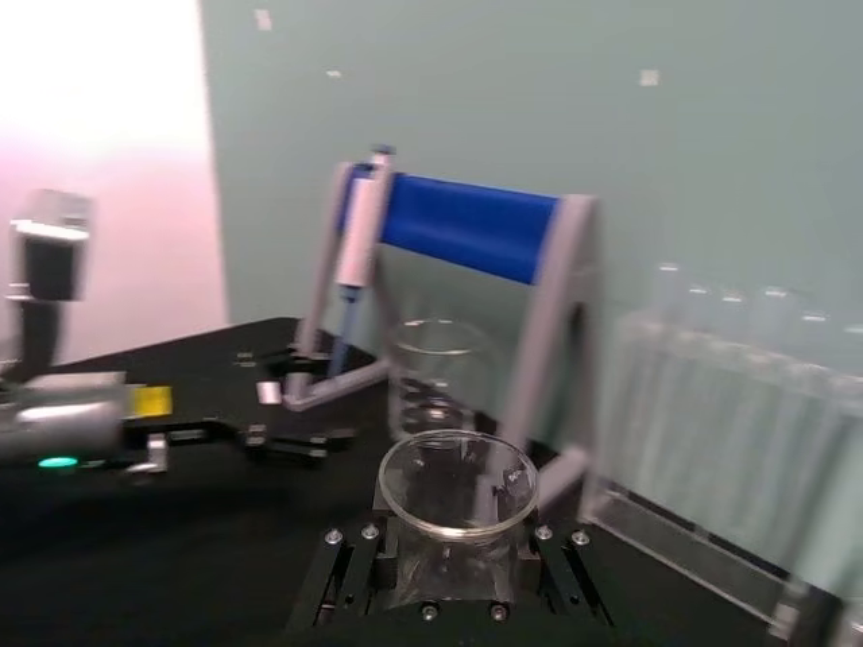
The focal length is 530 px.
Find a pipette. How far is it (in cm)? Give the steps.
Pixel: (370, 196)
Opposite edges: (339, 258), (372, 265)
Apparent size = √((372 - 339)² + (265 - 258)²) = 34 px
Physical size ≈ 3.3 cm
Depth = focal length × physical size / apparent size = 530 × 3.3 / 34 = 51.4 cm
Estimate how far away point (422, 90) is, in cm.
57.9
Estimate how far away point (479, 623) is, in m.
0.098
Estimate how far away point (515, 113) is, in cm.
50.2
